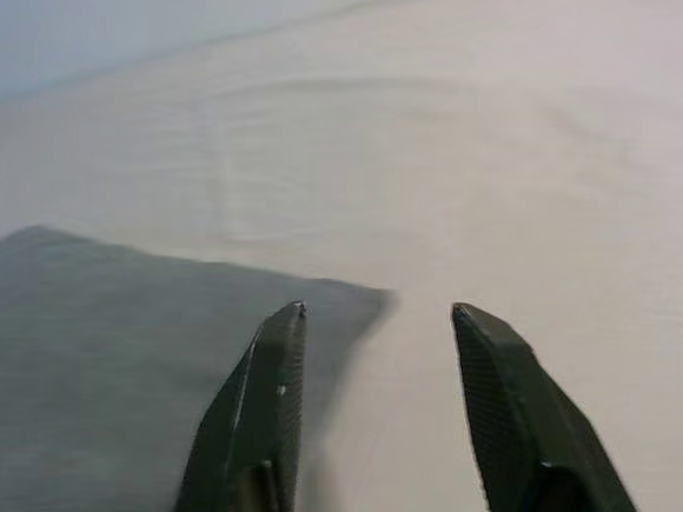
- I'm checking: the surface at (478, 153) further than 0.19 m from the camera?
- yes
- What's the camera's distance to the surface at (317, 253)? No need to be exact.
- That's 0.33 m.
- Compared with the surface at (645, 378), is the surface at (411, 241) closer to the camera?
- no
- At what distance from the camera does the surface at (604, 205) appear? No need to be exact.
- Close to 0.33 m.
- Give me the depth of the surface at (491, 260). No need to be exact.
- It's about 0.30 m away.
- The surface at (478, 153) from the surface at (489, 238), distance? No need to be exact.
- My estimate is 0.12 m.
- distance camera the surface at (489, 238)
No need to be exact.
- Estimated at 0.32 m.
